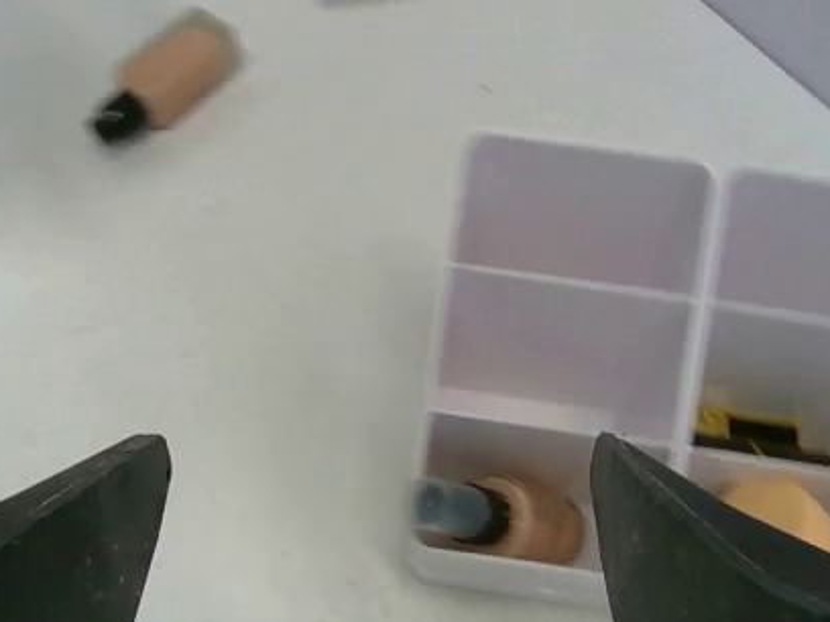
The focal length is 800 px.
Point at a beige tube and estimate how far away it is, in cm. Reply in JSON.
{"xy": [169, 74], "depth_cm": 44.6}
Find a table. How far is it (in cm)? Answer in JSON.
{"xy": [291, 297], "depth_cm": 42.0}
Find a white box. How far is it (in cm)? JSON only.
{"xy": [584, 212], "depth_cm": 32.1}
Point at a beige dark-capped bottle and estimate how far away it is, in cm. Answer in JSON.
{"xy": [517, 517], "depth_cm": 30.9}
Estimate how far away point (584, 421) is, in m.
0.391
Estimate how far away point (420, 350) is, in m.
0.409
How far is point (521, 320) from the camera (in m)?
0.324
